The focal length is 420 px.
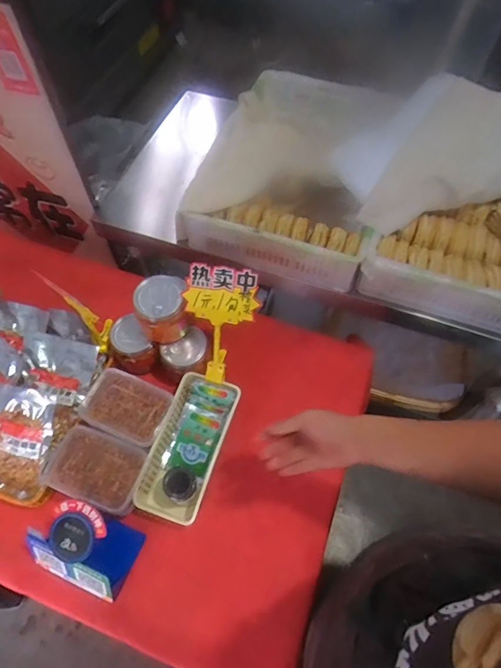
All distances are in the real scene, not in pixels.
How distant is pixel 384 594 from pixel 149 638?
1.611ft

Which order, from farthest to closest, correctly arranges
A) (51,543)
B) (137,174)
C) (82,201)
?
(137,174) > (82,201) > (51,543)

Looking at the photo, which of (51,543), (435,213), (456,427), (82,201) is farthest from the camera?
(82,201)

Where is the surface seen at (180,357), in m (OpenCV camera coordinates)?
(-0.149, 0.051, 0.887)

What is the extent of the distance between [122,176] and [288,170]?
1.45m

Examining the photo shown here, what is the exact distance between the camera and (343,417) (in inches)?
23.24

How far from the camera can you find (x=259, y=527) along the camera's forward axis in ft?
2.63

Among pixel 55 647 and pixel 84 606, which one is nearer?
pixel 84 606

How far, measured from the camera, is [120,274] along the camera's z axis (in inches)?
44.62

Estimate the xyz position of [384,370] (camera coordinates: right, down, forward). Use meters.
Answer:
(0.492, 0.132, 1.533)

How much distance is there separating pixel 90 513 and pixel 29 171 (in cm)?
84.7

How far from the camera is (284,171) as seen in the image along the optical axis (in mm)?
1030

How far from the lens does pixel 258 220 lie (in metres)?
0.96

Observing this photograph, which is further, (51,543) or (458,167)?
(458,167)

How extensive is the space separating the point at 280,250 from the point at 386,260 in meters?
0.22

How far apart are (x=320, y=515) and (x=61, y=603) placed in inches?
19.45

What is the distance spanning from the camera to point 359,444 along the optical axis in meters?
0.57

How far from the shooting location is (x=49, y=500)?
81.0cm

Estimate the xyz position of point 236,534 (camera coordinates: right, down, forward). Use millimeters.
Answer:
(-27, 380, 794)

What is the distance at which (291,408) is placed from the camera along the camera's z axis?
3.370 ft

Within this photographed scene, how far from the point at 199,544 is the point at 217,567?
0.05 metres

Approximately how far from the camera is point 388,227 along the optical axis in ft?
3.60
